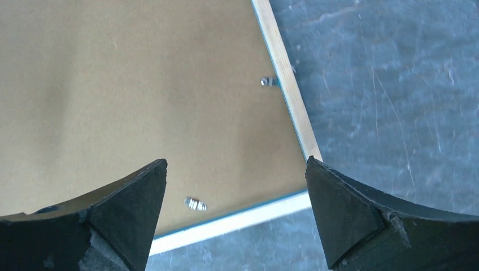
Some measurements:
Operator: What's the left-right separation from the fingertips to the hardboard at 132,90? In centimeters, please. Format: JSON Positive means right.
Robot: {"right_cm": -10.9}
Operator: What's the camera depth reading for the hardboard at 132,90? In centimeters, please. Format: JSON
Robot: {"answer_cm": 25.4}
